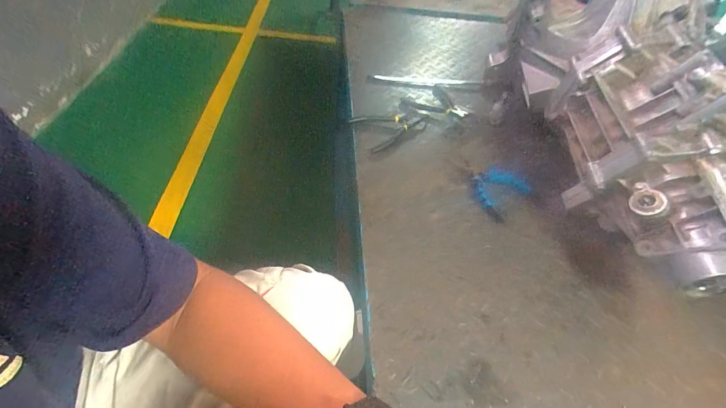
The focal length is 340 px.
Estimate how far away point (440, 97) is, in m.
0.702
